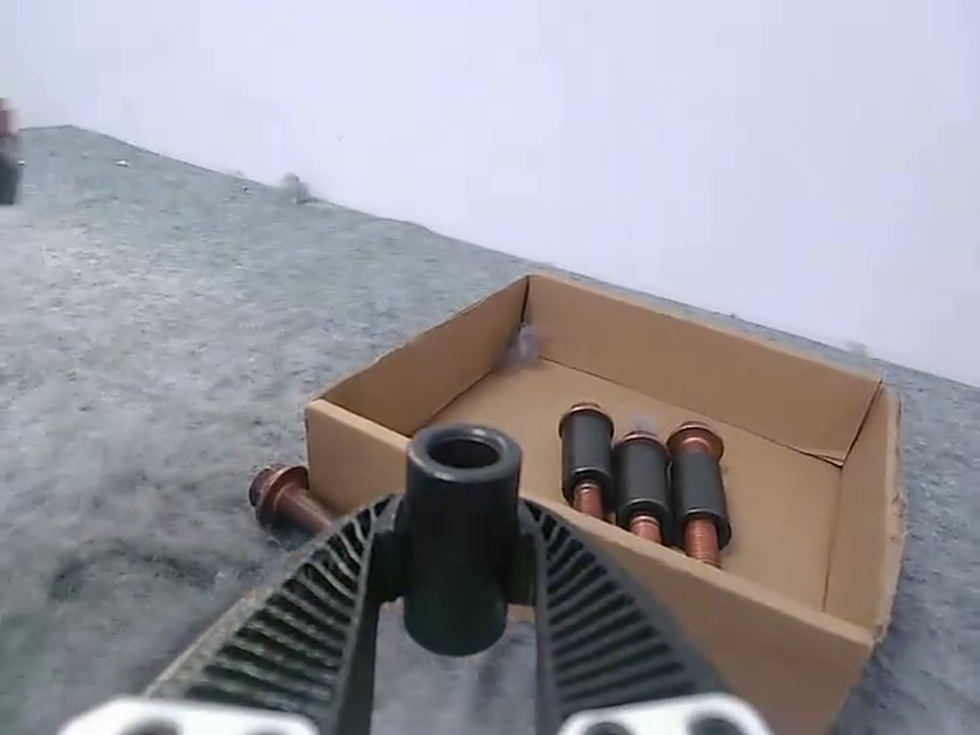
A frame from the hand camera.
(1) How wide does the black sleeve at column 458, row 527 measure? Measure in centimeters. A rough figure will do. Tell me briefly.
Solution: I'd say 2 centimetres.
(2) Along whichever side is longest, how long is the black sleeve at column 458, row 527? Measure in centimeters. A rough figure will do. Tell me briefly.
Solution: 4 centimetres or so.
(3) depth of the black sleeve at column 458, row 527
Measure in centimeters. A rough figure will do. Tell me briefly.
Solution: About 10 centimetres.
